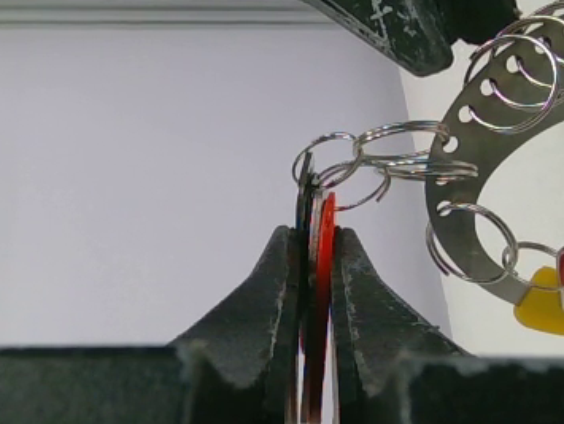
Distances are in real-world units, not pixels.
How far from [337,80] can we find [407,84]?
106mm

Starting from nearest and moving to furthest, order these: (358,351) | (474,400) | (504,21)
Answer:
1. (474,400)
2. (358,351)
3. (504,21)

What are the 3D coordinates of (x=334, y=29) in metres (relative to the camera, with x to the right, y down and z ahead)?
(0.079, -0.275, 0.919)

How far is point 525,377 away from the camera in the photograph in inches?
1.31

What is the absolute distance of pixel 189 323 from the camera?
74.8 centimetres

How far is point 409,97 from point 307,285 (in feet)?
2.470

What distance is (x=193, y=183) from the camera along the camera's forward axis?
0.816 m

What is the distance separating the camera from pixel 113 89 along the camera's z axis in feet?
2.837

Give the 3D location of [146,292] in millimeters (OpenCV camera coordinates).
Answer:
(-159, 95, 761)

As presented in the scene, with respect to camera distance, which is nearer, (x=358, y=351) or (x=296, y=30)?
(x=358, y=351)

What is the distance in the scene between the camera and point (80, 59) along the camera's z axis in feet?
2.883

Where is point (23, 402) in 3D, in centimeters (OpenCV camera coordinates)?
(-1.4, 1.0, 3.5)

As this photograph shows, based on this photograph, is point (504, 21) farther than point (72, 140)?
No

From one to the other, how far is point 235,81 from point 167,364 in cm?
86.7

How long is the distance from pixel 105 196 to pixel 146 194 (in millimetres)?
51

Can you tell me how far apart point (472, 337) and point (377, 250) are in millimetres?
171

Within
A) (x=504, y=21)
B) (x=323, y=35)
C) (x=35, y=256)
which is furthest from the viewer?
(x=323, y=35)

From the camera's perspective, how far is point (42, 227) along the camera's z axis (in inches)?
31.05

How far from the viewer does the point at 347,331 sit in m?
0.087

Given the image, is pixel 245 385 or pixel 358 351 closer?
pixel 245 385

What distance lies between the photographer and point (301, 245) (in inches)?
5.17

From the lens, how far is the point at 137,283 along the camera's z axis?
2.512ft

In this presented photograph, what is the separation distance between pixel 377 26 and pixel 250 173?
26.90 inches
